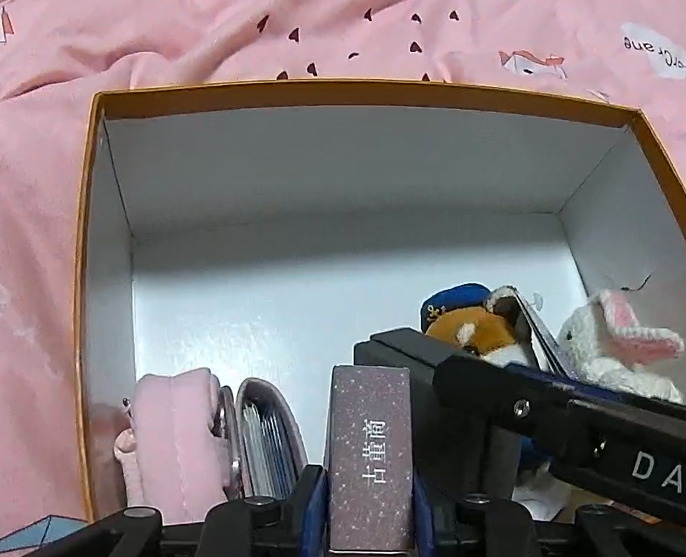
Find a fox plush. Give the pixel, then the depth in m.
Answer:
[472, 327], 0.256 m

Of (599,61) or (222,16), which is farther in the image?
(599,61)

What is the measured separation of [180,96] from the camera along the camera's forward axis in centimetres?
22.7

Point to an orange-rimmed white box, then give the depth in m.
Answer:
(370, 94), 0.252 m

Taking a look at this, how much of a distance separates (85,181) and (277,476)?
0.436 ft

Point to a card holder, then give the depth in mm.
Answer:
[267, 437], 176 mm

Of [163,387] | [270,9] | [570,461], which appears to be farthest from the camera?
[270,9]

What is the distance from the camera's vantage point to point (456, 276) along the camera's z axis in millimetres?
339

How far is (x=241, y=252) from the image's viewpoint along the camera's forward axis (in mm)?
320

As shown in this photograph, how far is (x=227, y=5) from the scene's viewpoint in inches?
16.39

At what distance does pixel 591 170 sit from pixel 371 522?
0.29 metres

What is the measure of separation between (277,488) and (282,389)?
0.12 m

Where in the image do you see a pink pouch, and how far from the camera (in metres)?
(172, 430), 0.148 metres

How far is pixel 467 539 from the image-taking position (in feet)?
0.31

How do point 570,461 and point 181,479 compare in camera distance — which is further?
point 181,479

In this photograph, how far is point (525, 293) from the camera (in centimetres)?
34.2

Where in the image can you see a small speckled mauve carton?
(371, 444)

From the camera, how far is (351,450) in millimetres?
138

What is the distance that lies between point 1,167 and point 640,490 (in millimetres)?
281

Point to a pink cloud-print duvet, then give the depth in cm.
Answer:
[4, 225], 21.5 cm

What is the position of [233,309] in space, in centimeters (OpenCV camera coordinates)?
(-6.2, 1.7, 30.3)

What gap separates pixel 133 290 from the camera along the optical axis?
0.977ft

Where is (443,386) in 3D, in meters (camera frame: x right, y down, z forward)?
(0.033, 0.035, 0.174)
